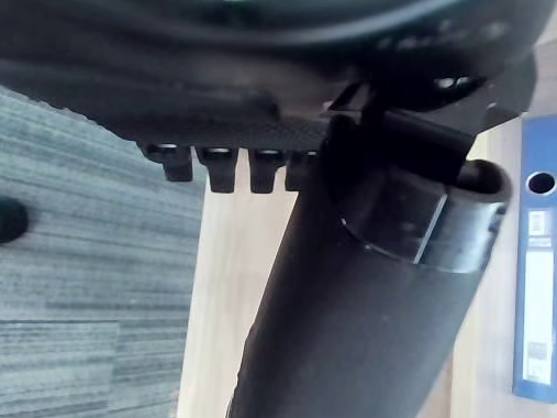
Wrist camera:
The point at (52, 232) — depth? Reply in plain English. -> The camera's distance to the point at (52, 232) comes out to 18.3 inches.
How far does the point at (100, 308) lie from the point of view of this shot? Reply in plain English. -> From the look of it, the point at (100, 308) is 19.3 inches from the camera.
Estimate how far from the lens the point at (513, 353) is. Reply in plain English. -> The z-distance from the camera to the point at (513, 353) is 13.2 inches.
From where this photo was taken, how far away is the point at (49, 145)? Reply in plain English. -> Relative to the camera, the point at (49, 145) sits at a depth of 18.8 inches.
Work out whether the point at (459, 384) or the point at (132, 306) is the more distant one. Reply in plain English. -> Ranking the point at (459, 384) and the point at (132, 306) by depth, the farther comes out as the point at (132, 306).
please estimate depth for the point at (24, 161)
Reply in plain English. -> The camera's distance to the point at (24, 161) comes out to 18.0 inches.
Could you tell me how far apart the point at (100, 308) and the point at (459, 384) really are? Reply in plain English. -> Measured in 3D, the distance from the point at (100, 308) to the point at (459, 384) is 19.1 inches.
